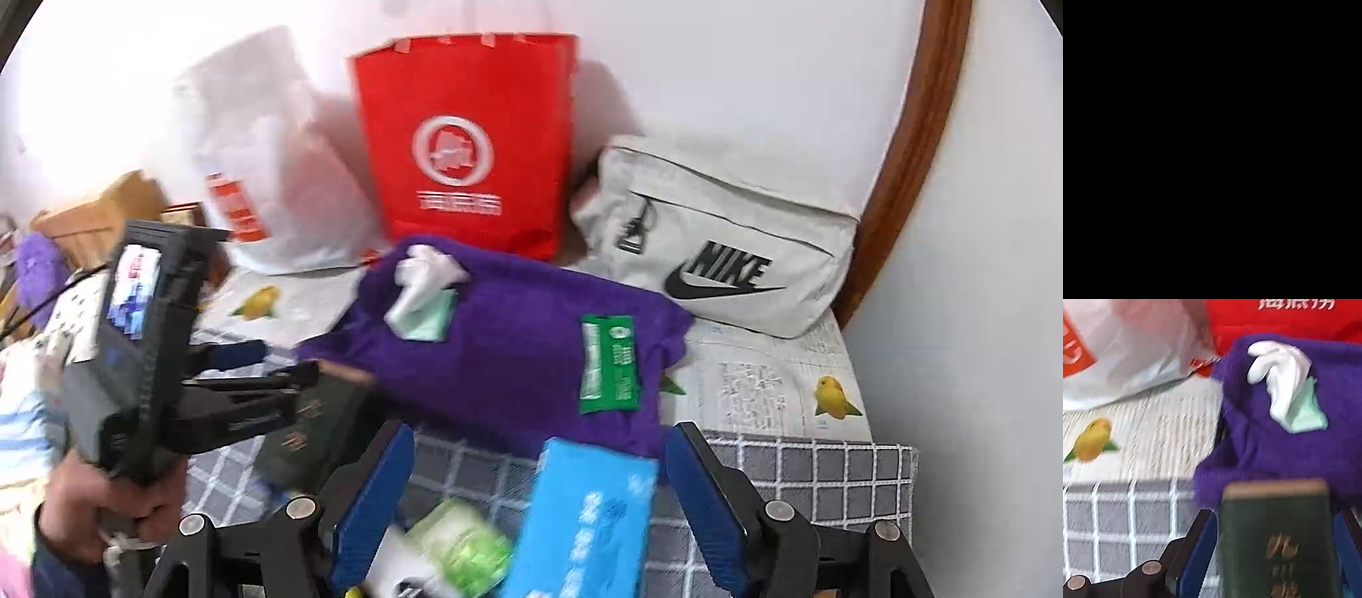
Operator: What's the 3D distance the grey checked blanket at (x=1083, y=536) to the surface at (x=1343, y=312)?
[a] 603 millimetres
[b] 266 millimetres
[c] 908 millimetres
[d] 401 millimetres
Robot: [d] 401 millimetres
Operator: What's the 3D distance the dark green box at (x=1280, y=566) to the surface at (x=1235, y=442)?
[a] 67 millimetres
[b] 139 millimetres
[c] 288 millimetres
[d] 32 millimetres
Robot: [b] 139 millimetres
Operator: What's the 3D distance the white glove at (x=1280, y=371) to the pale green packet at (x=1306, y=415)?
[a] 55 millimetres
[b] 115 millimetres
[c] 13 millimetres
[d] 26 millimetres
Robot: [a] 55 millimetres
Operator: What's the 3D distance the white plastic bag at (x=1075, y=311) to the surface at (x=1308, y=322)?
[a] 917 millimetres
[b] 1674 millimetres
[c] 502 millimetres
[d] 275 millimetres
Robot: [d] 275 millimetres
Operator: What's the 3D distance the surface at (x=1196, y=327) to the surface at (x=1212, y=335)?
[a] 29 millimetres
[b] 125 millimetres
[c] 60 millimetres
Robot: [a] 29 millimetres
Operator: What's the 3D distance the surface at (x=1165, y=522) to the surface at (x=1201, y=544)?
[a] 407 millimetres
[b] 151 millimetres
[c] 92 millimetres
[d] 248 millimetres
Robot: [b] 151 millimetres
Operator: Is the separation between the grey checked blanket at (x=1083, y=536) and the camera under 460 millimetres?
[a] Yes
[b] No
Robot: [a] Yes
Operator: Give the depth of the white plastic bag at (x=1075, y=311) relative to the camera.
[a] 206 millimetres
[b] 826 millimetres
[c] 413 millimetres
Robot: [a] 206 millimetres
